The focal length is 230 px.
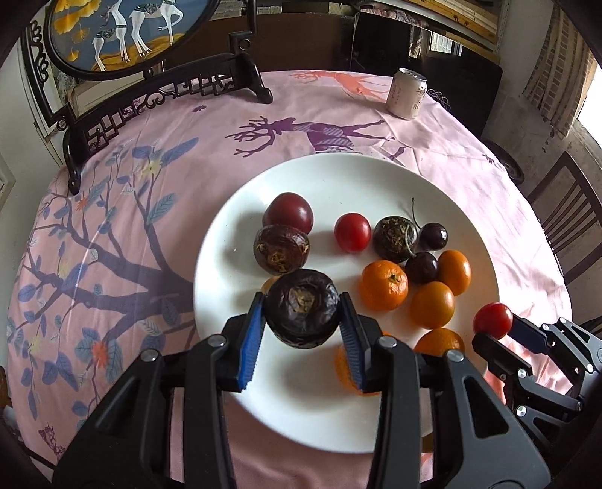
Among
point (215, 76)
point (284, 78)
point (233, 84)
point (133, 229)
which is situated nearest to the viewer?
point (133, 229)

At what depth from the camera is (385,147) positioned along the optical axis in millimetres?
286

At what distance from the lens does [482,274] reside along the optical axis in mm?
165

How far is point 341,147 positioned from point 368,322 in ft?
0.772

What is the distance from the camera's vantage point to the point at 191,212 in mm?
214

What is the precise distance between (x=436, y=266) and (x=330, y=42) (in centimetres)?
105.5

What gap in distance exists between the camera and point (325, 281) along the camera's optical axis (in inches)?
4.56

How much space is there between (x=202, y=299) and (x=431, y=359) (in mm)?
135

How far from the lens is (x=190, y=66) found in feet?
0.913

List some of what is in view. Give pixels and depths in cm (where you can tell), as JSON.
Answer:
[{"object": "drink can", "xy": [408, 93], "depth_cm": 31.1}, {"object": "red tomato", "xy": [352, 232], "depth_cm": 17.7}, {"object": "wooden chair", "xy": [568, 217]}, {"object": "pink deer-print tablecloth", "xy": [150, 210], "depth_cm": 21.5}, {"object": "plum", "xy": [288, 212], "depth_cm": 17.2}, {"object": "round deer painting", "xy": [124, 34]}]

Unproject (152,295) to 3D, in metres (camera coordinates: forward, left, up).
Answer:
(0.168, 0.130, -0.050)

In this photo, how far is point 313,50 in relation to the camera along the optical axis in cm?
76.8

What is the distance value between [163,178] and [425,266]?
0.291 m

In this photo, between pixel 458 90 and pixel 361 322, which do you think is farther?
pixel 458 90

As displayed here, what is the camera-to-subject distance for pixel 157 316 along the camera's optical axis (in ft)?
0.520

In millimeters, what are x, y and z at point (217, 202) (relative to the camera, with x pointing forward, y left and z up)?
(220, 84, 36)

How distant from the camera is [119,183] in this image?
0.239 m

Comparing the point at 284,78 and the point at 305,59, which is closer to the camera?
the point at 284,78
